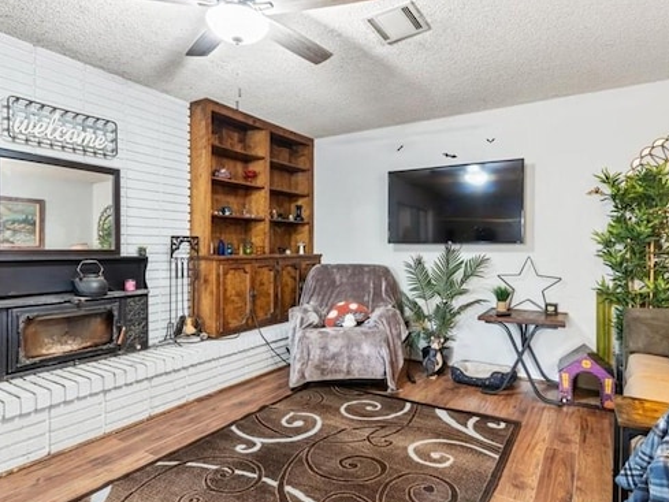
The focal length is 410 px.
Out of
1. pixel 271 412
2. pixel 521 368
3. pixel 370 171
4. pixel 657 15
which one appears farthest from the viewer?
pixel 370 171

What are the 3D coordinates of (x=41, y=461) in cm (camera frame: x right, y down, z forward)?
(-164, 118, 237)

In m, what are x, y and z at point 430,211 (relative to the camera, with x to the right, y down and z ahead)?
(0.93, -0.39, 4.00)

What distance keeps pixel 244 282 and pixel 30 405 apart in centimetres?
190

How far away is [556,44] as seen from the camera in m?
2.58

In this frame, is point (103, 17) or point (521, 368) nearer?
point (103, 17)

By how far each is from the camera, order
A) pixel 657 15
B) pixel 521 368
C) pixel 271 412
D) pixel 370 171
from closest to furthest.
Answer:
pixel 657 15, pixel 271 412, pixel 521 368, pixel 370 171

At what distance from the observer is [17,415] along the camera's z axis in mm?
2275

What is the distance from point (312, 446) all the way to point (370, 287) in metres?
1.91

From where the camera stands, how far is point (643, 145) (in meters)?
3.23

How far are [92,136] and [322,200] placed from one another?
2.48m

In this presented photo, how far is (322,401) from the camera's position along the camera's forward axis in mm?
3183

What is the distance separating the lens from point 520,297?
375 centimetres

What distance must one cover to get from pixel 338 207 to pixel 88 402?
306 cm

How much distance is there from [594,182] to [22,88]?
428cm

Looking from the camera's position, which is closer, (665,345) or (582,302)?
(665,345)

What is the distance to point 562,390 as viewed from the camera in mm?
3124

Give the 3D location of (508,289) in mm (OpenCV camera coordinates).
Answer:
(1555, 341, 3693)

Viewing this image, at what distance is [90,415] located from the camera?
2.62 m

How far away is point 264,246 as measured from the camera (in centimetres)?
431

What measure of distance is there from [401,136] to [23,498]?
13.1 ft

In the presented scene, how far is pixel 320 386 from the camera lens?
352 cm

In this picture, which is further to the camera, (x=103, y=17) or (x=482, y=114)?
(x=482, y=114)
